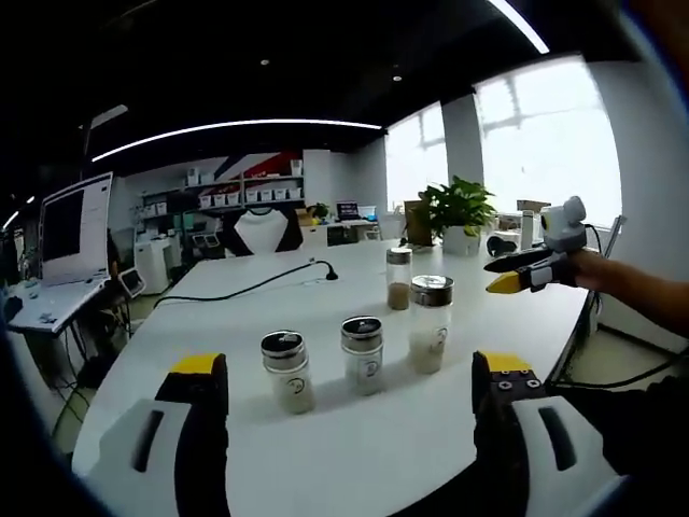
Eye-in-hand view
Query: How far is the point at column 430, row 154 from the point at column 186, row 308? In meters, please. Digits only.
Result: 3.577
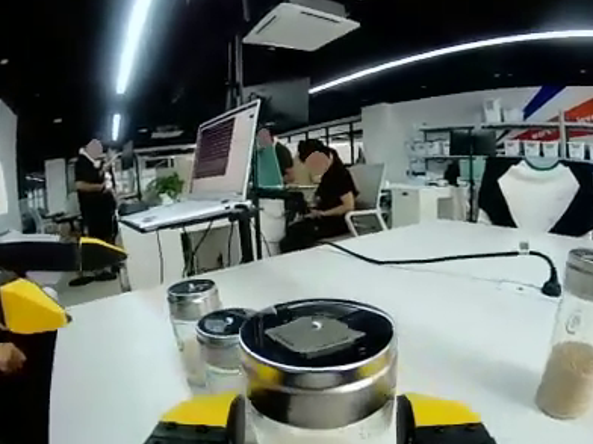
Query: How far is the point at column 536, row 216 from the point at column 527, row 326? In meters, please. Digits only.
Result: 0.821
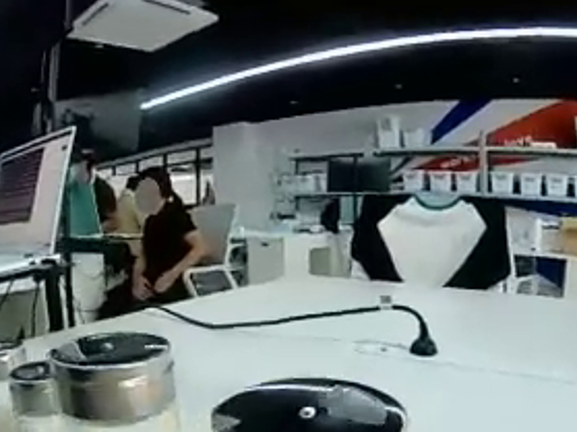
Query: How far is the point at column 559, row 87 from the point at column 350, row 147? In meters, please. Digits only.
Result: 2.822
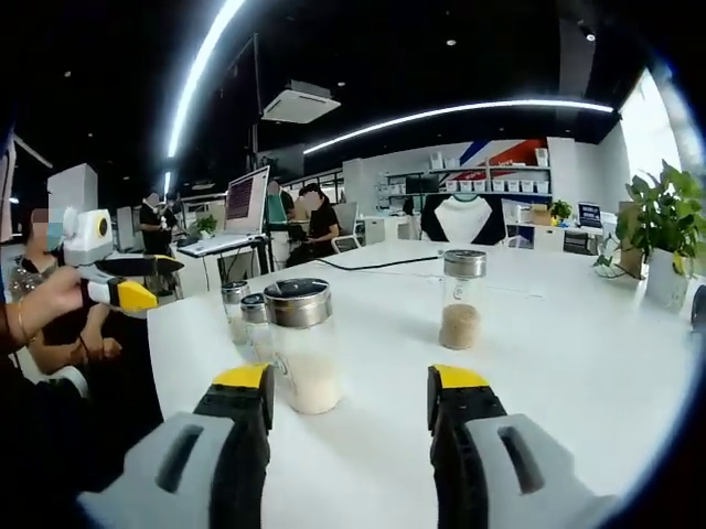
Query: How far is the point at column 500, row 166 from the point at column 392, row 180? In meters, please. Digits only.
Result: 2.618
